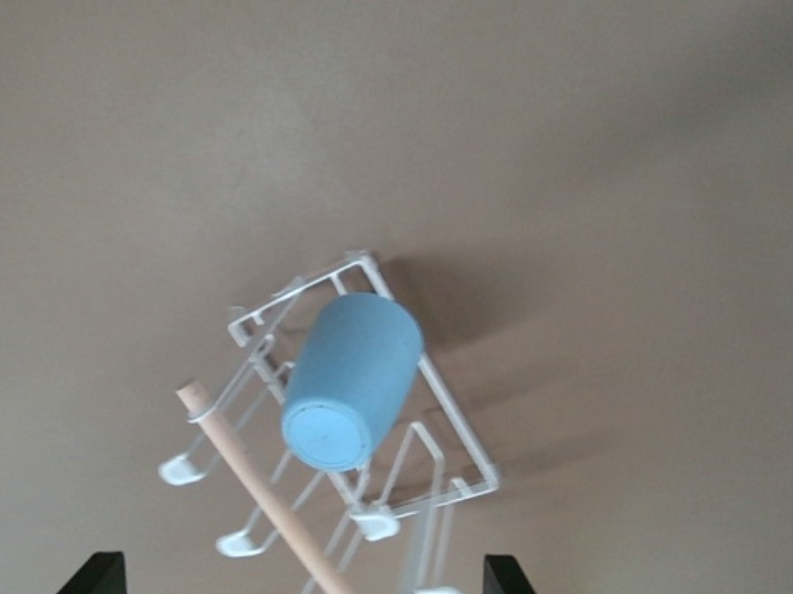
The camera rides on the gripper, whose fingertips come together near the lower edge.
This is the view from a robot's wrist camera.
To aim the arm at the cup located at (x=351, y=380), jog it 1.5cm right and 3.7cm up.
Depth-wise, along the approach, the cup located at (x=351, y=380) lies in front of the fingers by 17.1cm.
